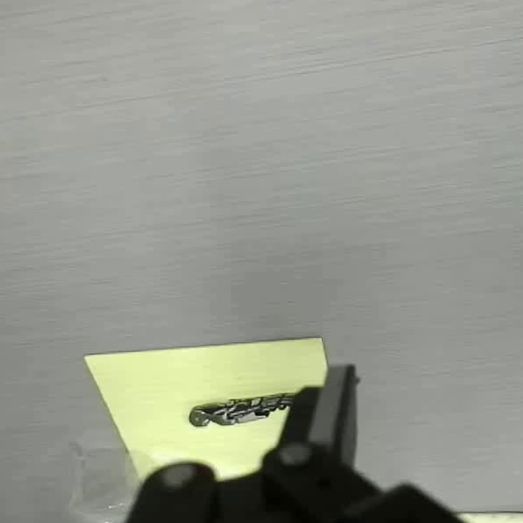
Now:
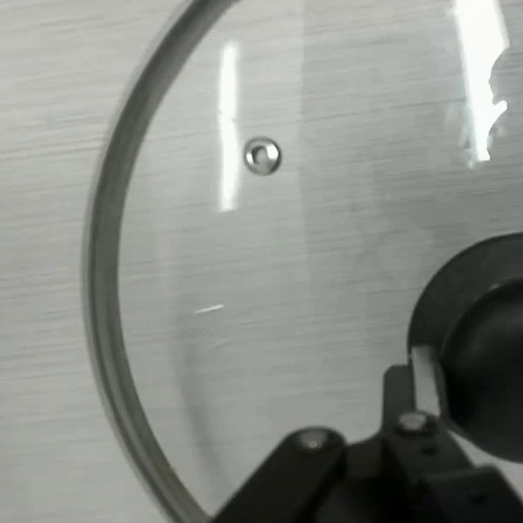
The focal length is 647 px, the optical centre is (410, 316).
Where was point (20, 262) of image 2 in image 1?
[254, 157]
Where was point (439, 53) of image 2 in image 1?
out of view
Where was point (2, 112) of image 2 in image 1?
[239, 49]
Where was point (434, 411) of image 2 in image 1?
on the gripper
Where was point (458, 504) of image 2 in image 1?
on the gripper
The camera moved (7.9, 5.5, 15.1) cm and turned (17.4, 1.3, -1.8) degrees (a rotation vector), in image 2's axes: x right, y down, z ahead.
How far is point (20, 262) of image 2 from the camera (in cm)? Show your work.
In image 1: (254, 157)
Lens distortion: small
With the camera's turn undone = (254, 157) rotated by (-17.4, -1.3, 1.8) degrees = (245, 351)
Parallax in x = 245 - 20 = 225 px
Pixels from centre = 245 - 410 = -165 px
Depth = (focal length * move right - pixels from centre * move ahead) / parallax = (647 * 7.9 - (-165) * 15.1) / 225 = (5111.3 - (-2491.5)) / 225 = 7602.8 / 225 = 33.8 cm
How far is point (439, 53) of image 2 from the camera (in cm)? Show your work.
In image 1: out of view, so can't triangulate
Depth by eye: about 30.4 cm
